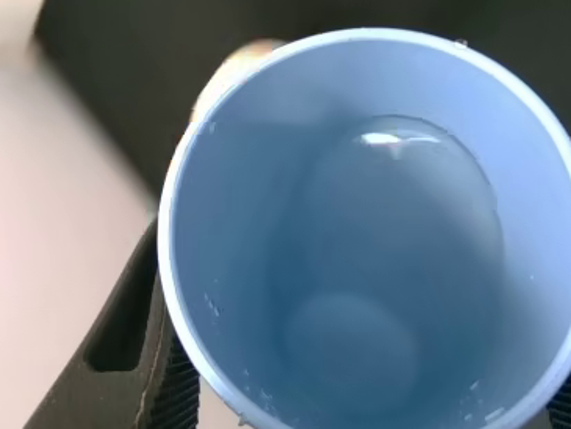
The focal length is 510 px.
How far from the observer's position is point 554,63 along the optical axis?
262 millimetres

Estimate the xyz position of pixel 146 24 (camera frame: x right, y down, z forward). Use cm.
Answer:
(-10.9, -15.0, 41.3)

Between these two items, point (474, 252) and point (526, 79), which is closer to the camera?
point (474, 252)

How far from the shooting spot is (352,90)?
0.100 meters

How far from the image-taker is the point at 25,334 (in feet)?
1.194

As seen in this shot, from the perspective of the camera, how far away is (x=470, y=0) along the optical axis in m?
0.277

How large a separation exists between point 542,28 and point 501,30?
2.1cm

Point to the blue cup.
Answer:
[379,249]

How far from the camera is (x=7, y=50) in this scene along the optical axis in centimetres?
47.2

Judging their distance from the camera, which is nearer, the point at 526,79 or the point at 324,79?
the point at 324,79

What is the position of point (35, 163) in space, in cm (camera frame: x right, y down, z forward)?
(-20.6, -4.1, 43.1)

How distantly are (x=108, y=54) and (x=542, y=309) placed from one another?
17.14 inches

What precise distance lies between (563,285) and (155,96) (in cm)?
39.4

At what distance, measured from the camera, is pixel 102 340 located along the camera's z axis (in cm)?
8.5

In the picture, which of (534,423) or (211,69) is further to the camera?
(211,69)

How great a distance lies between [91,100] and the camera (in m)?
0.471

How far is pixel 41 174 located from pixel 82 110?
3.05 inches

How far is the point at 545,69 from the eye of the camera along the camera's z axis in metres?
0.265
